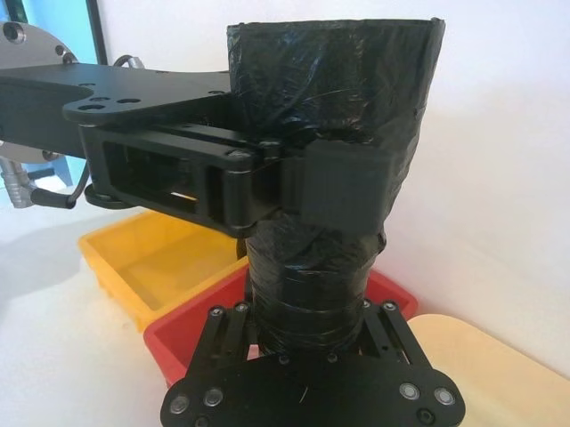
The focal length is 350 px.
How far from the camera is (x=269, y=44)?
0.248 ft

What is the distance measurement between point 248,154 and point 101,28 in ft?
2.730

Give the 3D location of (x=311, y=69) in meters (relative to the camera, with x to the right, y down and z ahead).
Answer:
(0.005, -0.030, 0.073)

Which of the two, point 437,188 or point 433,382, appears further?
point 437,188

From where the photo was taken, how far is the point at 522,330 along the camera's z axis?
0.337 metres

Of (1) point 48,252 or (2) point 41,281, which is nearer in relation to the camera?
(2) point 41,281

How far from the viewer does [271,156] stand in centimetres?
8.3

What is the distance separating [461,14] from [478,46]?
1.16 inches

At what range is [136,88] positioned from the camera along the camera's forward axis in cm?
10.7

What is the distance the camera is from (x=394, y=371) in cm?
10.8

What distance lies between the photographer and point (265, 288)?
4.79 inches

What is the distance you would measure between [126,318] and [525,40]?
474mm

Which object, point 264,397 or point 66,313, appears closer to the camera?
point 264,397

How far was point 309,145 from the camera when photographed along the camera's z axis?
81mm

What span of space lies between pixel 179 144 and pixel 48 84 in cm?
6.7

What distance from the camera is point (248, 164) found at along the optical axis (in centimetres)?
8.2

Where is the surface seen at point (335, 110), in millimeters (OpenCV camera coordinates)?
(11, -23, 77)

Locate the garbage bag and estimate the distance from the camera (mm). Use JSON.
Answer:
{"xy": [329, 99], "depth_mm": 76}
